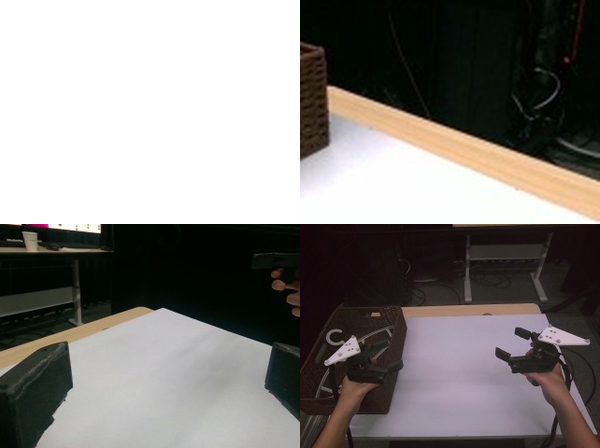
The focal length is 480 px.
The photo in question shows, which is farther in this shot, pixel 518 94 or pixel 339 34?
pixel 518 94

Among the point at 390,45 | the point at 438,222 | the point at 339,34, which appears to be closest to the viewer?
the point at 438,222

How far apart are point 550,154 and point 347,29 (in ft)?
3.031

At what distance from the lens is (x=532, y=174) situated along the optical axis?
0.579 m

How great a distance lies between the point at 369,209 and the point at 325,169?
0.289 ft

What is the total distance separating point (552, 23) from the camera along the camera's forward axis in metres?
1.897

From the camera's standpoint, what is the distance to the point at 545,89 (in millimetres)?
1889

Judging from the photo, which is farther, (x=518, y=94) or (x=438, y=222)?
(x=518, y=94)

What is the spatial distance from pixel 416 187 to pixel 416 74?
1.260m

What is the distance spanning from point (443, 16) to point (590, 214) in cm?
118.0

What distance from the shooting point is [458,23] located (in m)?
1.594

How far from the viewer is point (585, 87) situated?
1.896m

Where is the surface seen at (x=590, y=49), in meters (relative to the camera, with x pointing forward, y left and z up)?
(1.837, -0.460, 0.215)

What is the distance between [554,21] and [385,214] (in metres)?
1.560

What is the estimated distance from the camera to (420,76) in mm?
1740

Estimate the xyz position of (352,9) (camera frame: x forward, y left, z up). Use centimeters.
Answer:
(146.4, 29.9, 31.5)

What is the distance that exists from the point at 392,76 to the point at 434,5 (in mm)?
288

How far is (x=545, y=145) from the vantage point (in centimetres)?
196.0

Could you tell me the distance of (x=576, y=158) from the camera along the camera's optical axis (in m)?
1.940

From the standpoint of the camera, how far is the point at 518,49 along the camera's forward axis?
163.4 cm

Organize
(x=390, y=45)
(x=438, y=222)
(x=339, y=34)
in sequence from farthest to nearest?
1. (x=390, y=45)
2. (x=339, y=34)
3. (x=438, y=222)

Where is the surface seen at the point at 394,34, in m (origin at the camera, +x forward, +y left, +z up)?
(1.692, 0.195, 0.271)

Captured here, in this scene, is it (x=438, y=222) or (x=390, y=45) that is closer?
(x=438, y=222)
